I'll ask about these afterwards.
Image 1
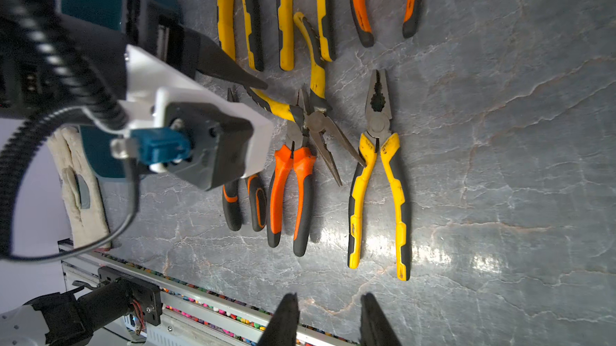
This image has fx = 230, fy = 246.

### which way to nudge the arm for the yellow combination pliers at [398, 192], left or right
Going by the photo, right.

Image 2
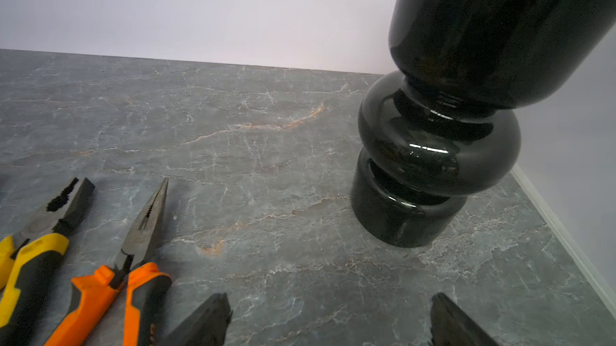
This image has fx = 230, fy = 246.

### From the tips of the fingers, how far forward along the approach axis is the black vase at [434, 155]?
Around 5.3 centimetres forward.

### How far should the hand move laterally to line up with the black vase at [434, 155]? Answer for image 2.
5.6 centimetres to the right.

